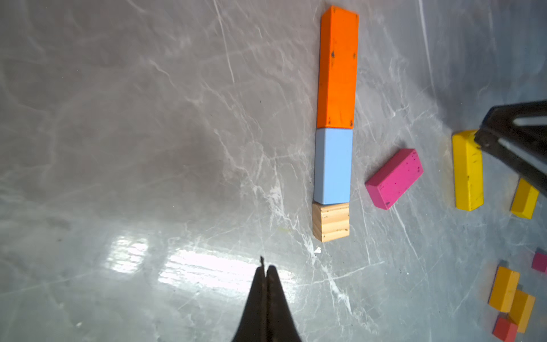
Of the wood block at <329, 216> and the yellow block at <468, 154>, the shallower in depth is the wood block.
